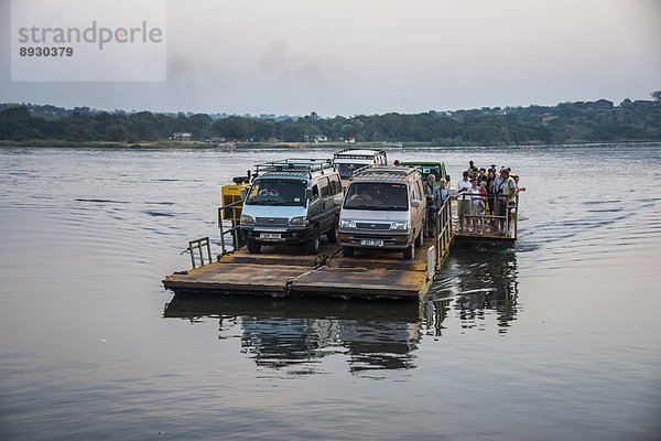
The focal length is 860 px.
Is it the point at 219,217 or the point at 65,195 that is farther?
the point at 65,195

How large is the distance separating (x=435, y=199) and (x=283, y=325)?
350 inches

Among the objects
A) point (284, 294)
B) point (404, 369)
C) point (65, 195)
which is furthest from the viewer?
point (65, 195)

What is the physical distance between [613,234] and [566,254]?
6.14 m

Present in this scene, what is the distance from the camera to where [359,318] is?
1734cm

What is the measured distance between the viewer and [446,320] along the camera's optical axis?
17.4 meters

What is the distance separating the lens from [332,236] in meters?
23.3

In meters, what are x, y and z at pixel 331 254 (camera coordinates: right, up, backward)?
(0.01, -0.83, -21.30)

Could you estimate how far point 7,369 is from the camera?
13797 millimetres

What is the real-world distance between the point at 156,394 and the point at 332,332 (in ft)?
15.0

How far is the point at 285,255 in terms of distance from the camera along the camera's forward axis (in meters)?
20.9

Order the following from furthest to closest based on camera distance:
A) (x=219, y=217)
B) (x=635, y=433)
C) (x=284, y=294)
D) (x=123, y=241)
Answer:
(x=123, y=241), (x=219, y=217), (x=284, y=294), (x=635, y=433)

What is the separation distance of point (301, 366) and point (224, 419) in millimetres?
2777

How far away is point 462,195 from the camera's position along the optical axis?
82.3ft

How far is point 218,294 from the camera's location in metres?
18.6

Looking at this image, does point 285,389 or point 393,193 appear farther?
point 393,193

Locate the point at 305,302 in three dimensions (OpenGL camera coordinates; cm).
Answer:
(-53, -175, -1830)

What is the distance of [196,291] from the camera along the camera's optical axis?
60.0 ft

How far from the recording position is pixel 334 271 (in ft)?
62.5

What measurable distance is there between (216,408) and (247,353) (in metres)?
2.94

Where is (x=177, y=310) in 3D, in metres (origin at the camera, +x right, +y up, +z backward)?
(-3.23, -1.90, -18.23)

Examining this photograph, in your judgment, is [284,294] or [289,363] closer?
[289,363]

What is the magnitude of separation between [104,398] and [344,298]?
6636 mm
